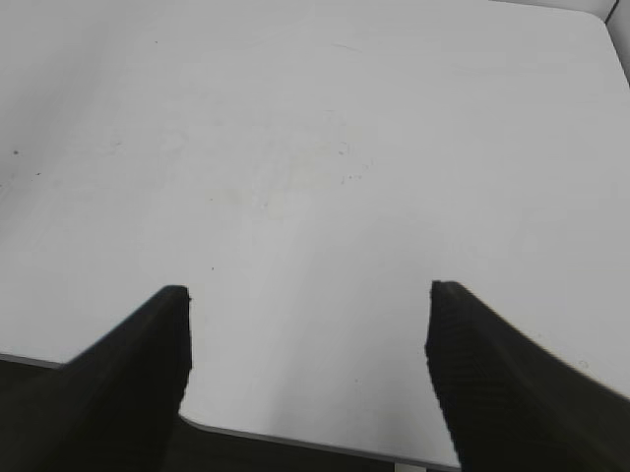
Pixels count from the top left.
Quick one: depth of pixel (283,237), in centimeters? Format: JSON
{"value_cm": 41.1}

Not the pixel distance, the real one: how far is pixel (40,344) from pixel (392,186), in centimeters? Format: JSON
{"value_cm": 31.0}

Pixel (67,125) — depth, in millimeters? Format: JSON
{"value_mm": 478}

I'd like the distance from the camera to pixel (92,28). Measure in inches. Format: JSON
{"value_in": 22.6}

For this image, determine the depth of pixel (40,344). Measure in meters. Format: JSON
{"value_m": 0.345}

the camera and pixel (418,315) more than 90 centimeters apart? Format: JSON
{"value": false}

